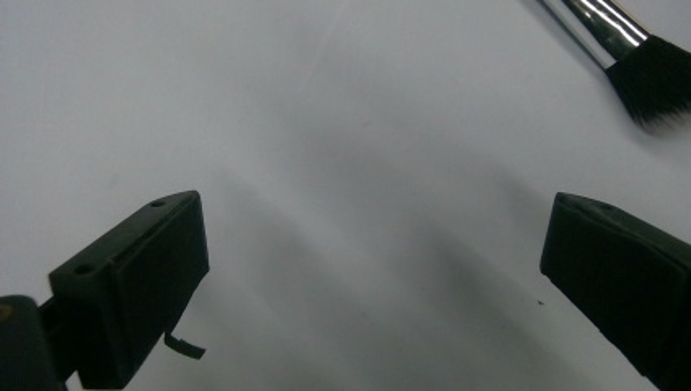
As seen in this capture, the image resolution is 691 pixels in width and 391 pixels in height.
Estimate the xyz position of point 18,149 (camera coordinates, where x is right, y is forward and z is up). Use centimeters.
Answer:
(-11.2, 12.1, 1.6)

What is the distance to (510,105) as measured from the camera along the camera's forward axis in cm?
13.1

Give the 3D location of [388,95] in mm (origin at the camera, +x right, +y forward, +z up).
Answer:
(16, 130, 37)

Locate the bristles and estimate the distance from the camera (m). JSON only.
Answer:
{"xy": [652, 82], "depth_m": 0.119}

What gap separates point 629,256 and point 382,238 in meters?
0.07

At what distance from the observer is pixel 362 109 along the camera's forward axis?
12.8 centimetres

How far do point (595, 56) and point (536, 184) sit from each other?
55 millimetres

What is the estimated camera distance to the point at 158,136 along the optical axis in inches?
4.87

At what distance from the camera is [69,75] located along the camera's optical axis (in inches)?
5.00

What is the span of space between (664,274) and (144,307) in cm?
9.1

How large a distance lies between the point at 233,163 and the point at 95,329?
0.08m

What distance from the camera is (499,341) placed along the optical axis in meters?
0.11

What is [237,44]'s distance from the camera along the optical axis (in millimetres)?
132

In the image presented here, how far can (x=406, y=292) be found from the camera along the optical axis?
116 millimetres

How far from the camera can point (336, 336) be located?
0.11 metres
